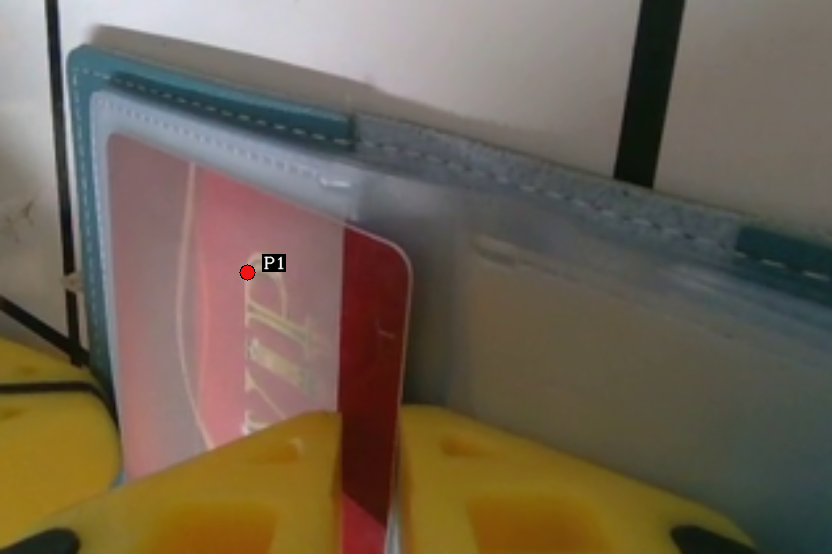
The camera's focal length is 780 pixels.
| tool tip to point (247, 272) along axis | 14 mm |
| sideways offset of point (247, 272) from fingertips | Left 16 mm |
